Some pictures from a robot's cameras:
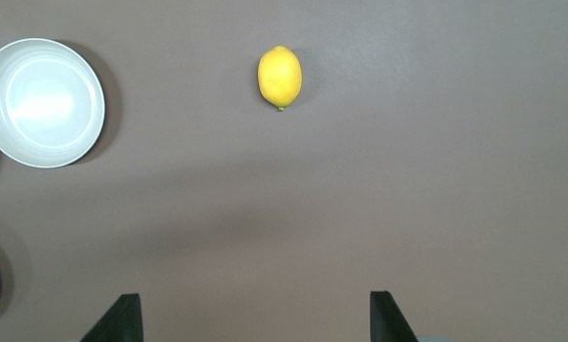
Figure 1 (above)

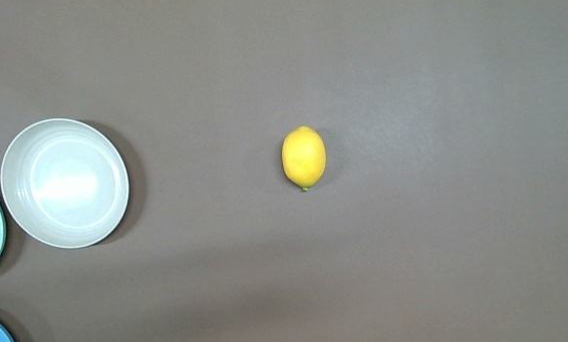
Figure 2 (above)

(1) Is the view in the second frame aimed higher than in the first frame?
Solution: Yes.
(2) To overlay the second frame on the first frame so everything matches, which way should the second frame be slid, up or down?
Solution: Up.
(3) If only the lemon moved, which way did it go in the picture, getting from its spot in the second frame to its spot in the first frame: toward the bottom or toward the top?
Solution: Toward the top.
